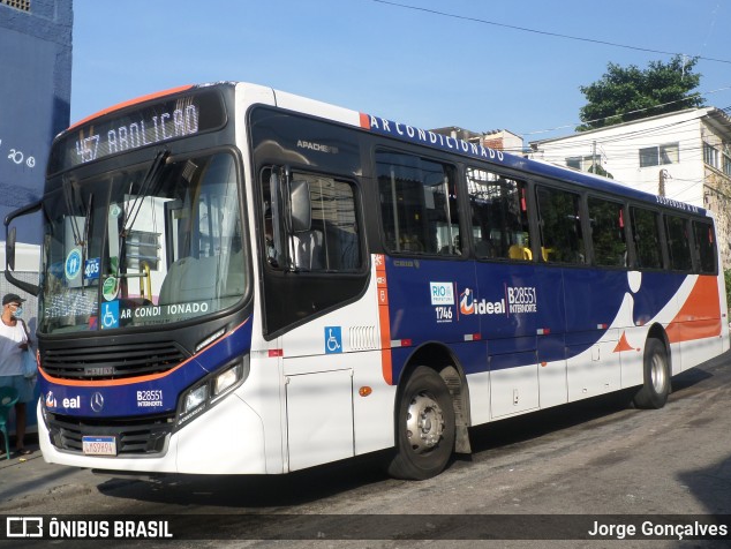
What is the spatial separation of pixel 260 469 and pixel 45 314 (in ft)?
8.40

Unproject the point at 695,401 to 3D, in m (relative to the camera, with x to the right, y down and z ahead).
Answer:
(5.46, 2.10, 13.38)

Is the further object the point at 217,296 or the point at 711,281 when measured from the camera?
the point at 711,281

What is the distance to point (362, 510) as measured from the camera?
6.57 m

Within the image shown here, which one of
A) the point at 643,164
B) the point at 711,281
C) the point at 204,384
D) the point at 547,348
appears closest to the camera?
the point at 204,384

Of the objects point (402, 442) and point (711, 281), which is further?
point (711, 281)

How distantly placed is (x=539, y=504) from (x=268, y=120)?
3.78m

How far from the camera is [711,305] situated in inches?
607

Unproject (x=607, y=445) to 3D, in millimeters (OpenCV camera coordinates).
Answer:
(2807, 1990, 9418)

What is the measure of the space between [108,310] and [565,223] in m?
6.46

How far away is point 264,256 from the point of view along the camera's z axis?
616 centimetres

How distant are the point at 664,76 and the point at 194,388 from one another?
173 ft

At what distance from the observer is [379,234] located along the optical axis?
745 centimetres

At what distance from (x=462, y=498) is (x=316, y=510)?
4.05ft

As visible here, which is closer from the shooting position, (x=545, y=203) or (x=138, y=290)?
(x=138, y=290)

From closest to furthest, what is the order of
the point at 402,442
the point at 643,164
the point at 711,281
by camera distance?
the point at 402,442, the point at 711,281, the point at 643,164

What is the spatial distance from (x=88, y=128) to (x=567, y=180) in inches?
254

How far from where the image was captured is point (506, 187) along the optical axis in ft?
31.5

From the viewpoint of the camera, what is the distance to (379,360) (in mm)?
7191

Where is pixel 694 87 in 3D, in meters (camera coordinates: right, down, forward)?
(21.29, -12.12, 52.41)

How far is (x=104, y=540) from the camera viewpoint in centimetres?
605

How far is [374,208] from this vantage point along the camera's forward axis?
24.5 ft

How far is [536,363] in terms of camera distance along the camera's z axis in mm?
9599
